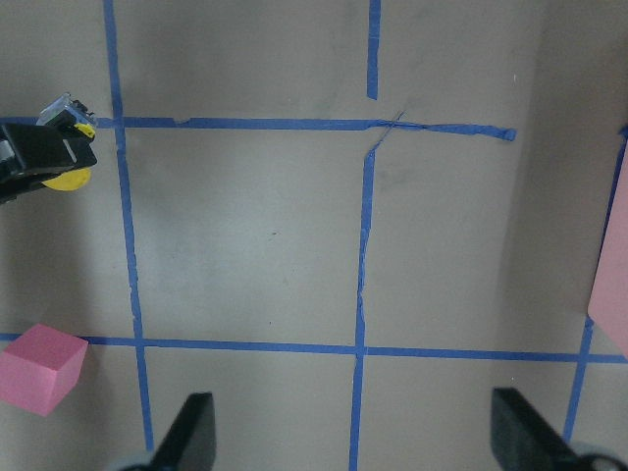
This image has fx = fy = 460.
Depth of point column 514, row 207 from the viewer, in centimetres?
Point column 514, row 207 sits about 44.2 cm away.
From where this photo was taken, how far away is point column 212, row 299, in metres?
It's about 0.482 m away.
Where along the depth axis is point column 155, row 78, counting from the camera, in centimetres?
Close to 42.8 cm.
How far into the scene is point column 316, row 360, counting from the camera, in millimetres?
It's about 494 mm away.
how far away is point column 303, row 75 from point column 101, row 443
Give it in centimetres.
Roughly 47.4 cm.
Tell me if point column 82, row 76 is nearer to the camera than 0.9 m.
Yes.
